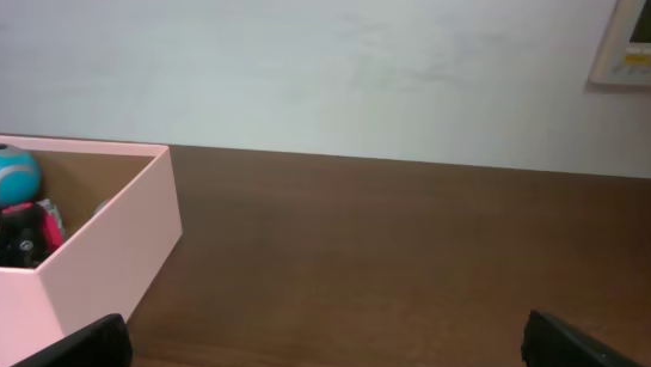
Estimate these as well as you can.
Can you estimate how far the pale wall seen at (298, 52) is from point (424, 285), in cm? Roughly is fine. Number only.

37

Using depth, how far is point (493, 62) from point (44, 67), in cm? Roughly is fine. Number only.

68

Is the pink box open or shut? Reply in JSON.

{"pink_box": "open"}

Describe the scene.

A pink box holding a blue ball and some dark and pink items sits at the left of a mostly bare brown wooden surface. Behind it is a pale wall, with part of a light-coloured device at the upper right. Two dark gripper tips show at the bottom corners.

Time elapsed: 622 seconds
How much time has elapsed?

622 seconds have elapsed.

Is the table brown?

Yes, it's dark brown.

